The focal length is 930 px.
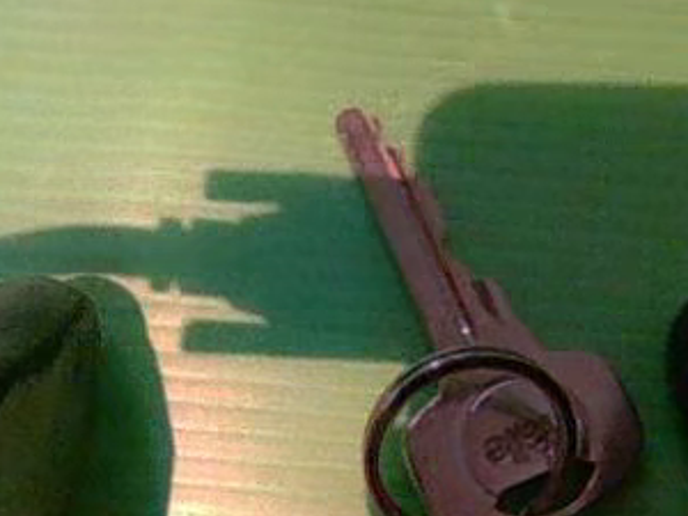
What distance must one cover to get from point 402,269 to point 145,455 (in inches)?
1.40

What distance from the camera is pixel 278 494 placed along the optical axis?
0.102 meters

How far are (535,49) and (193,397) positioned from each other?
2.37 inches

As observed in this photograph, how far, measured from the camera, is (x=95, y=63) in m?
0.117

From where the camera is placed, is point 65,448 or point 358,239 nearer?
point 65,448

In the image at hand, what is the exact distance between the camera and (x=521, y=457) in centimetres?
9.6

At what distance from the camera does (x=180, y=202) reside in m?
0.113

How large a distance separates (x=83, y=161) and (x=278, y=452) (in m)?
0.043

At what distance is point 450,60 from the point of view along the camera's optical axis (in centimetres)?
11.7

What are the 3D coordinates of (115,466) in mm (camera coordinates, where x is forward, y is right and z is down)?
(101, -25, 23)

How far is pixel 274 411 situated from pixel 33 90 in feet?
0.167

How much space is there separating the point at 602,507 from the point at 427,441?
2.1 cm

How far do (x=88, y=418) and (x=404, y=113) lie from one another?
0.172ft

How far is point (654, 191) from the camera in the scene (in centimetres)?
11.3

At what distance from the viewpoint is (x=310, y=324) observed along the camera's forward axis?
10.7 centimetres

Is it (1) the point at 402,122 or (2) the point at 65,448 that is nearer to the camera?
(2) the point at 65,448

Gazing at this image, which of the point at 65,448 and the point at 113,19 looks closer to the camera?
the point at 65,448

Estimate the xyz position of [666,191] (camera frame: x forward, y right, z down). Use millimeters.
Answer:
(113, 39, -8)

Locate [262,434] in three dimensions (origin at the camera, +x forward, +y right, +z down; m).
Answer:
(0.103, -0.009, 0.020)

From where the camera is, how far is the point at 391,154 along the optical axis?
113 mm

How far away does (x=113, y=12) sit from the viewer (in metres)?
0.118
